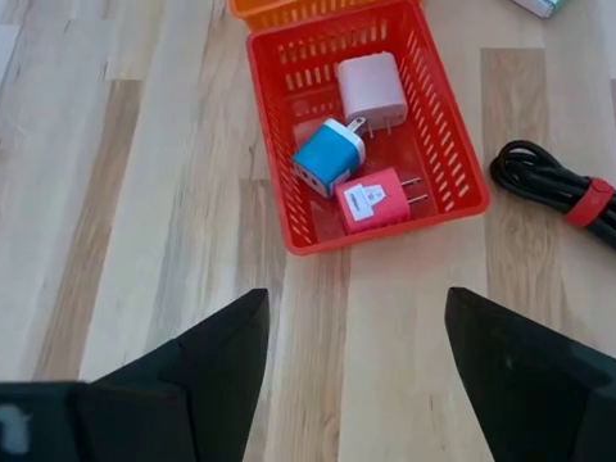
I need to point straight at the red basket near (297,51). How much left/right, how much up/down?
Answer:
3.0cm left, 7.7cm up.
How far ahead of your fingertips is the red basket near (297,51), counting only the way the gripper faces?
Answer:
Around 21.9cm.
